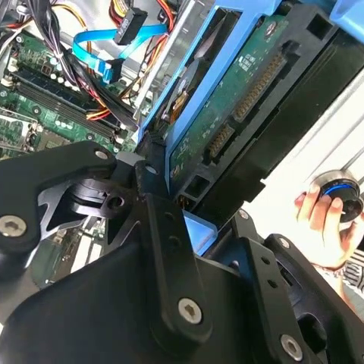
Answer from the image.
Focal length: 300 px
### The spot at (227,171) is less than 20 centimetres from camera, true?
yep

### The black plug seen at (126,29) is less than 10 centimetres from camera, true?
nope

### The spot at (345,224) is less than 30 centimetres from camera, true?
nope

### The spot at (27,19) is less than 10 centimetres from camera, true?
nope

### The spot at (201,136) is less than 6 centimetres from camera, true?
nope

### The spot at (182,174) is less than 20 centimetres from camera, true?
yep

